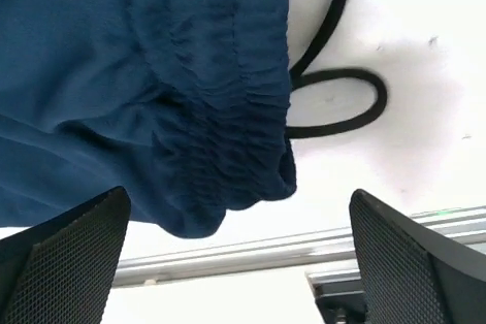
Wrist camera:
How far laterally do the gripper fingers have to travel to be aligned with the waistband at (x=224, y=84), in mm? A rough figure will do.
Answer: 5 mm to the left
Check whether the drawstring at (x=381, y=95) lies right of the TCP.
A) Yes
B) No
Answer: A
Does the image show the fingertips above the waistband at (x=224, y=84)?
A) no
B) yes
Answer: A
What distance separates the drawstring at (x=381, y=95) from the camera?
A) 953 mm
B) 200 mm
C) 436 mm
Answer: B
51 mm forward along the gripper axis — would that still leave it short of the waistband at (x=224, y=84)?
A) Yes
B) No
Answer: B
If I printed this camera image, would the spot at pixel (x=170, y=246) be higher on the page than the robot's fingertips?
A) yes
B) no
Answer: B
